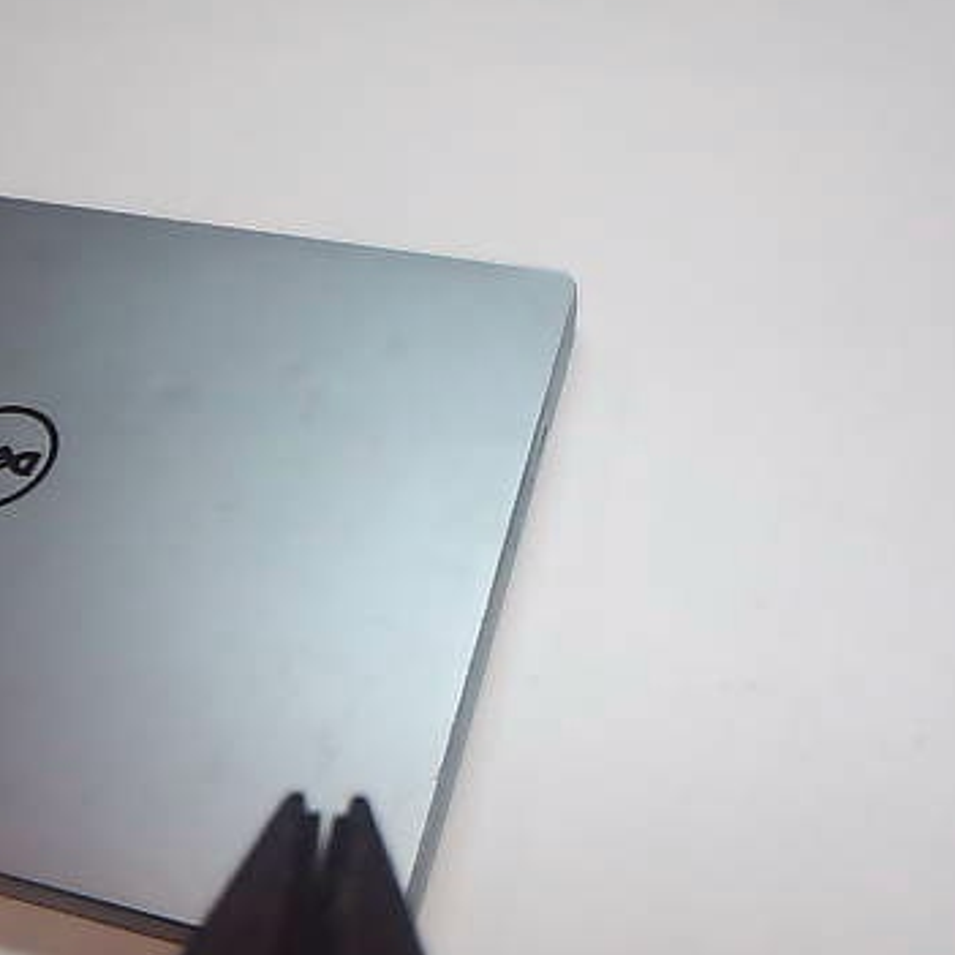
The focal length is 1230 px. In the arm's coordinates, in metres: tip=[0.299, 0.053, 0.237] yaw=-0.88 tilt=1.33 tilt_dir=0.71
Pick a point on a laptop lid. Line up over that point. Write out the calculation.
Laptop lid: at (107, 537)
Going straight down, the gripper lands: below the picture
Gap right in the picture ~ -0.105 m
Gap up in the picture ~ 0.174 m
Picture right, in the arm's axes = (cos(yaw), sin(yaw)) = (cos(-0.88), sin(-0.88)) = (0.637, -0.771)
Picture up, in the arm's axes = (-sin(yaw), cos(yaw)) = (0.771, 0.637)
Move = gap right * picture right + gap up * picture up = -0.105 * (0.637, -0.771) + 0.174 * (0.771, 0.637) = (0.067, 0.192) m
New position = tip + move = (0.299, 0.053) + (0.067, 0.192) = (0.366, 0.245) m
Length of the move = sqrt(0.067**2 + 0.192**2) = 0.203 m
Lined up before moving (within 0.02 m)? 0.203 >= 0.02, so no
